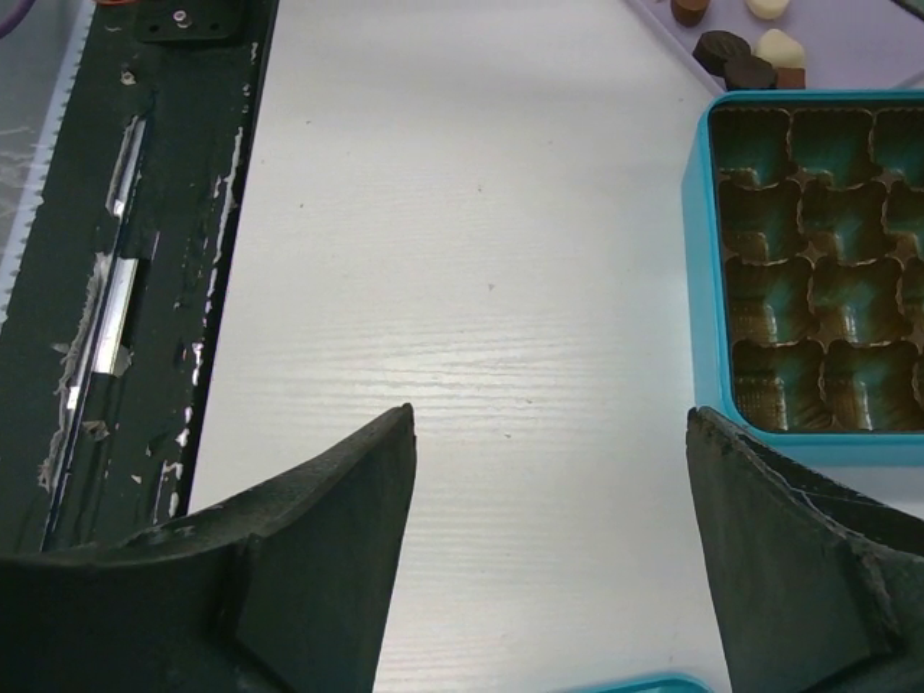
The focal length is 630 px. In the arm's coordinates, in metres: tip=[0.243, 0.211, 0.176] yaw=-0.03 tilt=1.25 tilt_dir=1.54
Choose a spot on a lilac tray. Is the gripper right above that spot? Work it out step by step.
Lilac tray: at (875, 49)
Going straight down, the gripper lands at: (553, 503)
Error right in the picture ≈ 0.208 m
Error up in the picture ≈ 0.280 m
Picture right, in the arm's axes = (cos(yaw), sin(yaw)) = (cos(-0.03), sin(-0.03)) = (1.000, -0.030)
Picture up, in the arm's axes = (-sin(yaw), cos(yaw)) = (0.030, 1.000)
Move = error right × picture right + error up × picture up = 0.208 × (1.000, -0.030) + 0.280 × (0.030, 1.000) = (0.216, 0.274) m
Goal = tip + move = (0.243, 0.211) + (0.216, 0.274) = (0.459, 0.485) m
Distance to move = √(0.216² + 0.274²) = 0.349 m
Lined up (within 0.02 m)? 0.349 ≥ 0.02, so no
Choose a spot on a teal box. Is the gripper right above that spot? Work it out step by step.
Teal box: at (913, 332)
Going straight down, the gripper lands at: (553, 503)
Error right in the picture ≈ 0.169 m
Error up in the picture ≈ 0.071 m
Picture right, in the arm's axes = (cos(yaw), sin(yaw)) = (cos(-0.03), sin(-0.03)) = (1.000, -0.030)
Picture up, in the arm's axes = (-sin(yaw), cos(yaw)) = (0.030, 1.000)
Move = error right × picture right + error up × picture up = 0.169 × (1.000, -0.030) + 0.071 × (0.030, 1.000) = (0.171, 0.066) m
Goal = tip + move = (0.243, 0.211) + (0.171, 0.066) = (0.414, 0.277) m
Distance to move = √(0.171² + 0.066²) = 0.183 m
Lined up (within 0.02 m)? 0.183 ≥ 0.02, so no
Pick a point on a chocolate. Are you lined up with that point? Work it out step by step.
Chocolate: at (718, 46)
Going straight down, the gripper lands at: (553, 503)
Error right in the picture ≈ 0.103 m
Error up in the picture ≈ 0.271 m
Picture right, in the arm's axes = (cos(yaw), sin(yaw)) = (cos(-0.03), sin(-0.03)) = (1.000, -0.030)
Picture up, in the arm's axes = (-sin(yaw), cos(yaw)) = (0.030, 1.000)
Move = error right × picture right + error up × picture up = 0.103 × (1.000, -0.030) + 0.271 × (0.030, 1.000) = (0.111, 0.268) m
Goal = tip + move = (0.243, 0.211) + (0.111, 0.268) = (0.354, 0.479) m
Distance to move = √(0.111² + 0.268²) = 0.290 m
Lined up (within 0.02 m)? 0.290 ≥ 0.02, so no
